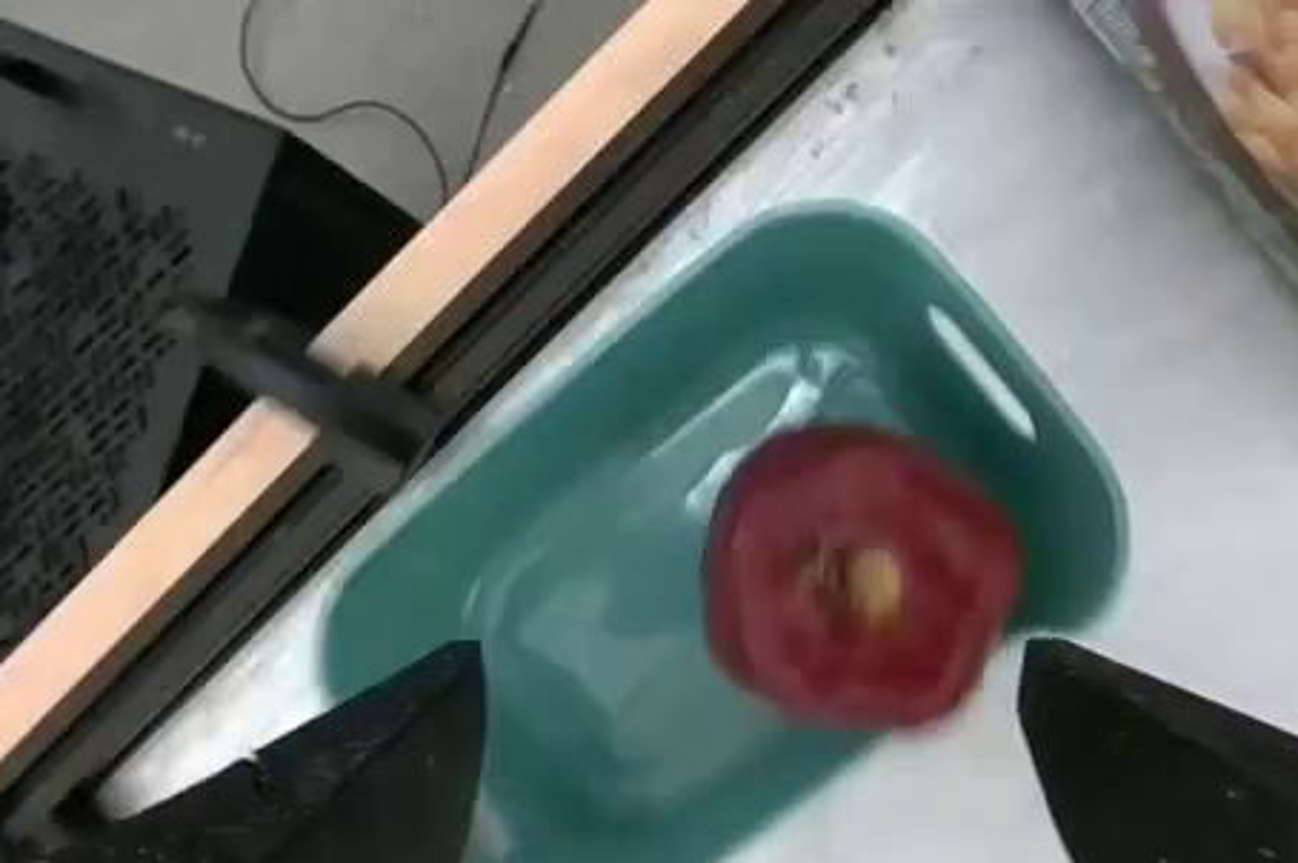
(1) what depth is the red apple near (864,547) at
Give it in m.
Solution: The red apple near (864,547) sits about 0.157 meters away.
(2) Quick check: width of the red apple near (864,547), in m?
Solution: 0.054 meters
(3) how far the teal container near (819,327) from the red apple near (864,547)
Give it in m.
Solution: I'd say 0.078 meters.
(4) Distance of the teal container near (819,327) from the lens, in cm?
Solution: The camera is 21.6 centimeters from the teal container near (819,327).
